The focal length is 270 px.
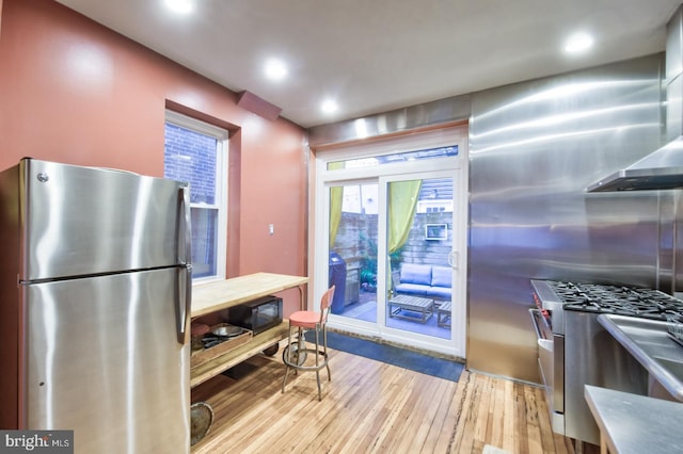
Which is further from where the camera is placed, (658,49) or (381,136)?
(381,136)

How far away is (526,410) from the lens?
2162mm

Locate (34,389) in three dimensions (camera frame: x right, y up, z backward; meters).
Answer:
(-1.25, -0.66, -1.12)

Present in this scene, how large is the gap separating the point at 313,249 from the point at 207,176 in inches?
67.1

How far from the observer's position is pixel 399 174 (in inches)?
132

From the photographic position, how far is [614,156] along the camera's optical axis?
2.26 metres

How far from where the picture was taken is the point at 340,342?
343cm

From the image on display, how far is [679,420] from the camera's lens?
2.24 feet

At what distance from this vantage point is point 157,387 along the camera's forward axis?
1.49m

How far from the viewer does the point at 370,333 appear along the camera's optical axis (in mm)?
3572

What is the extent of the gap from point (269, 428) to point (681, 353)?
7.55 feet

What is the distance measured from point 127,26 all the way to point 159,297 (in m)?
1.88

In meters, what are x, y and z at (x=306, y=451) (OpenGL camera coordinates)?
(-0.22, -1.42, -1.73)

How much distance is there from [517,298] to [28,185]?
3356 mm

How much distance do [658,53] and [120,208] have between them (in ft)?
12.5

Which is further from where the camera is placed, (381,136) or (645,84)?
(381,136)

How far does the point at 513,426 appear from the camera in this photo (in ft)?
6.50

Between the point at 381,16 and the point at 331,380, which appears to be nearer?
the point at 381,16

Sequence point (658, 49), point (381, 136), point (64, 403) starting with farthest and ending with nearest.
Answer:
point (381, 136) > point (658, 49) > point (64, 403)

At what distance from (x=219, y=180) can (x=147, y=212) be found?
1521 mm

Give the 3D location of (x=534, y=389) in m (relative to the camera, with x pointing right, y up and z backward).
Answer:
(1.73, -1.46, -2.46)

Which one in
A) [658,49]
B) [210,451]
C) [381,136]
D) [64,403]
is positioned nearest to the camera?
[64,403]

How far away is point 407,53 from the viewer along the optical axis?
2.17 m
